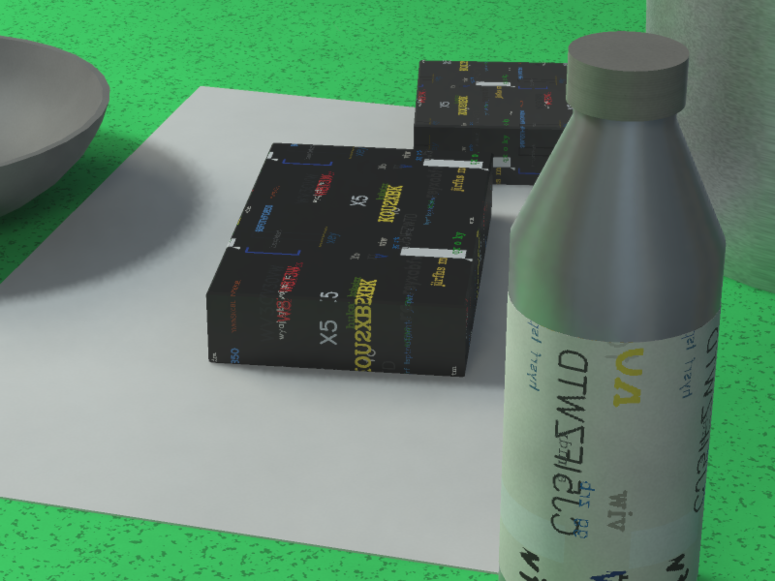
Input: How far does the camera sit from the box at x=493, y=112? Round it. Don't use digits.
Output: Thirty-three inches.
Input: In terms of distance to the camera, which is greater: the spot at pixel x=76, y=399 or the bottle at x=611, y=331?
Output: The spot at pixel x=76, y=399.
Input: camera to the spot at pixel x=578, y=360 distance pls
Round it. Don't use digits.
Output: Twenty inches.
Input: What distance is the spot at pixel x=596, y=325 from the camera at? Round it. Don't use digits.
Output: Twenty inches.
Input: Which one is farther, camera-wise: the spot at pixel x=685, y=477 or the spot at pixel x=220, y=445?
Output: The spot at pixel x=220, y=445.
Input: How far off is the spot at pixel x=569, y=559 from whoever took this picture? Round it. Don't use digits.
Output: Twenty-one inches.
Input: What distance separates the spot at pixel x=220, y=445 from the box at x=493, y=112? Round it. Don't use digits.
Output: Ten inches.
